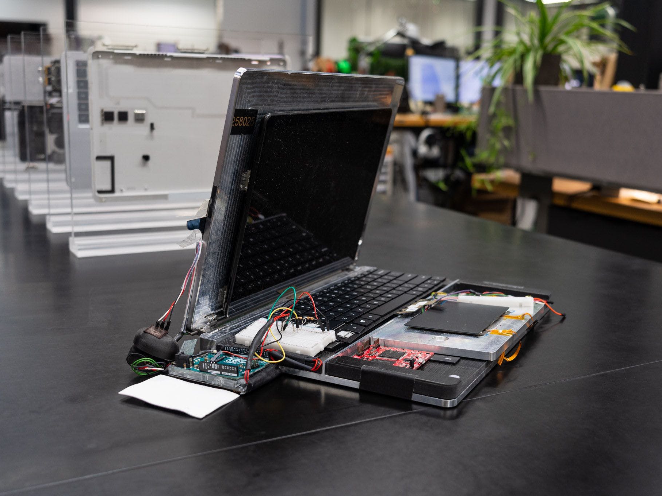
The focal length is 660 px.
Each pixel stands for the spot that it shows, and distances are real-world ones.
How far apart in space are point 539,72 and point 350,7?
568 cm

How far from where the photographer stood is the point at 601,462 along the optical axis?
1.78 ft

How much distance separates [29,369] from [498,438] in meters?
0.49

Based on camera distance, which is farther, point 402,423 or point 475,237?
point 475,237

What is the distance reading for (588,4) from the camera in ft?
24.1

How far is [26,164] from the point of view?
1867 mm

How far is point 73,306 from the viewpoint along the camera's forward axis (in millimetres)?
954

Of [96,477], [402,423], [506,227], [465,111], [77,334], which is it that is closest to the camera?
[96,477]

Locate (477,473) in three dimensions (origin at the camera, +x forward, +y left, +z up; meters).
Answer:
(0.52, -0.12, -0.18)

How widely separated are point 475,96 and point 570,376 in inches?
194

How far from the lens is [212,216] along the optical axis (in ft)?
2.32

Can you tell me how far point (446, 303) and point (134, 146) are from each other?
0.81 m

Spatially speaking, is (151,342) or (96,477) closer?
(96,477)

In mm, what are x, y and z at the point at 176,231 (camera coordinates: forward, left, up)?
(1451, 338, 37)

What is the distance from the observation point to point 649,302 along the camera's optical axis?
1039 mm

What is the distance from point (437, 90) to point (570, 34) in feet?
8.98

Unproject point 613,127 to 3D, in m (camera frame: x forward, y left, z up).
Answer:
(2.22, -0.96, 0.41)

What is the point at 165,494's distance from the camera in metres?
0.48

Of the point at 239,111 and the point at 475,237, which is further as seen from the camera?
the point at 475,237

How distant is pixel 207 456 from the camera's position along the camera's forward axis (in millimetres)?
534

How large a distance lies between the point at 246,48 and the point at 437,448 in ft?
4.69

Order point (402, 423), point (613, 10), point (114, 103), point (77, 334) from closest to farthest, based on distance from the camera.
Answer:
point (402, 423) → point (77, 334) → point (114, 103) → point (613, 10)

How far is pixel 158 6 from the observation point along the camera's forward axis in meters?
7.05
